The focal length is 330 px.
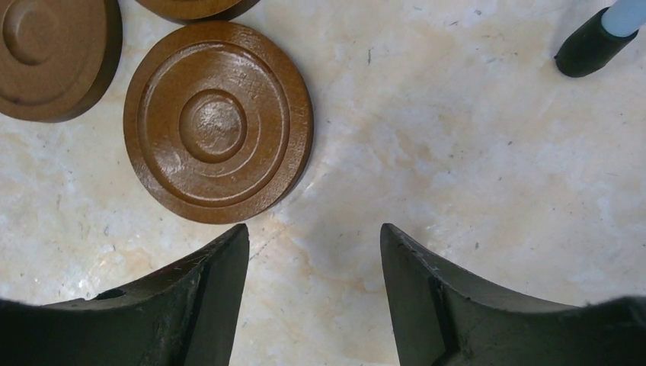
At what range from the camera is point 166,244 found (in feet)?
0.660

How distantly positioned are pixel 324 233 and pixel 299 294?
0.039 meters

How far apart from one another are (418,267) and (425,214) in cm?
8.2

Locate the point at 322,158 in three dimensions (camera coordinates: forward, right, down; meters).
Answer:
(0.180, 0.000, -0.014)

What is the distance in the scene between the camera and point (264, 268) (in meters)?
0.191

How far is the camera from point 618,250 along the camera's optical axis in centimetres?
15.8

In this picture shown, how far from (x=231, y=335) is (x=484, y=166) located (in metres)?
0.140

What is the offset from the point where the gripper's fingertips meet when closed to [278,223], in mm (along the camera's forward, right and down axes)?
(38, -21, 1)

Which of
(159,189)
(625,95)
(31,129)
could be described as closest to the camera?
(625,95)

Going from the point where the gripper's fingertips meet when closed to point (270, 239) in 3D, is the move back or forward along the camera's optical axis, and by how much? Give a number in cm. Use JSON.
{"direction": "forward", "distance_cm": 4.0}

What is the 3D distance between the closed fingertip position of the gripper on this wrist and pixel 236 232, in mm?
36

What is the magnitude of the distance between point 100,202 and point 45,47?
99mm

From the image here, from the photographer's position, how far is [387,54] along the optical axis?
0.556 ft

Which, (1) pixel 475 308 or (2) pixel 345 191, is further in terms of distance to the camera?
(2) pixel 345 191

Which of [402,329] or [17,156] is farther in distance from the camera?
[17,156]

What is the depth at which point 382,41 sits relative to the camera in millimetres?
169

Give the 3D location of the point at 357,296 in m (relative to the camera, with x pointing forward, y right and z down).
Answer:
(0.183, 0.019, 0.062)

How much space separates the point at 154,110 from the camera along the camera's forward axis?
185 millimetres

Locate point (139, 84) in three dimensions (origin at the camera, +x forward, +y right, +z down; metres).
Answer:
(0.183, -0.103, -0.057)

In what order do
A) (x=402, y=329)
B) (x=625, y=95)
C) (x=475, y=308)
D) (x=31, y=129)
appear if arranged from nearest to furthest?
(x=475, y=308) → (x=402, y=329) → (x=625, y=95) → (x=31, y=129)

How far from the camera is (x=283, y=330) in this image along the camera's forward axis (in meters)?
0.192

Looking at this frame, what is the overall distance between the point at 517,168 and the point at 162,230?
0.202 m

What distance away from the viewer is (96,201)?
20.7 centimetres

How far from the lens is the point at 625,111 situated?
153 mm

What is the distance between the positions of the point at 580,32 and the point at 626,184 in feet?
0.248

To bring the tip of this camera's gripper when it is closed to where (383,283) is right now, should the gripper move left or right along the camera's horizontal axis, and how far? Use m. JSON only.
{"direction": "right", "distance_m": 0.037}
